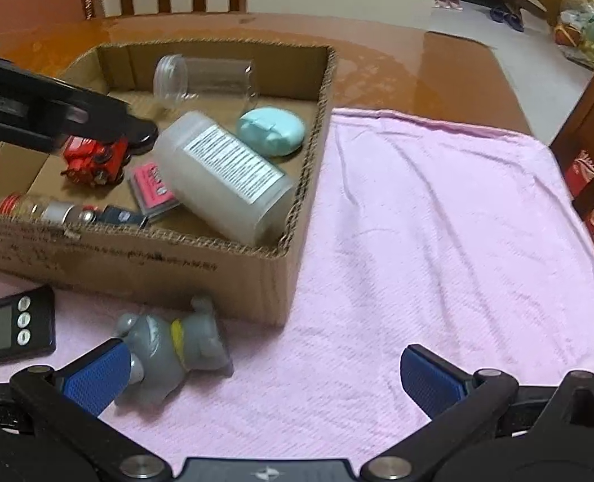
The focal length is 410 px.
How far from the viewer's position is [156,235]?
8.00 inches

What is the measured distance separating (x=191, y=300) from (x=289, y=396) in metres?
0.080

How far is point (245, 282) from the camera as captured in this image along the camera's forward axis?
0.728ft

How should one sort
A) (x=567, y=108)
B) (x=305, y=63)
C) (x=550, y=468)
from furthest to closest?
(x=567, y=108), (x=305, y=63), (x=550, y=468)

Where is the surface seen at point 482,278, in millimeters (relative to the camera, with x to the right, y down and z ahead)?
(136, 27, 284)

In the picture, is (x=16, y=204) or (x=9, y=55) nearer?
(x=16, y=204)

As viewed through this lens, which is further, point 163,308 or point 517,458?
point 163,308

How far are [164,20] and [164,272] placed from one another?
20.68 inches

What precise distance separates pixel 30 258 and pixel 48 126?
0.168m

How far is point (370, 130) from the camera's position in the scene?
0.388m

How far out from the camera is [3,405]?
0.070 metres

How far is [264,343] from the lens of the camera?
256 millimetres

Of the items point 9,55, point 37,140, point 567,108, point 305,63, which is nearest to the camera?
point 37,140

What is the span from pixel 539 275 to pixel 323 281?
0.172 metres

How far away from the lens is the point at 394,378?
24.3cm

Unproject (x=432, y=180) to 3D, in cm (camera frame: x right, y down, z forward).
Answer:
(11.7, -5.2, 34.6)

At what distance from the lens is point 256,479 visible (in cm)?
5.4

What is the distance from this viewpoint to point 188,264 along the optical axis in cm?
21.7

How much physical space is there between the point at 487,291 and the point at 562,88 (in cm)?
252.3

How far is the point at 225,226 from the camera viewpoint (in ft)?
0.757

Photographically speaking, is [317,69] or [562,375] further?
[317,69]

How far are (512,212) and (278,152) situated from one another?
0.205 metres

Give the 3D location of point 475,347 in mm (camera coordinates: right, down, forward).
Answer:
(118, 68, 251)
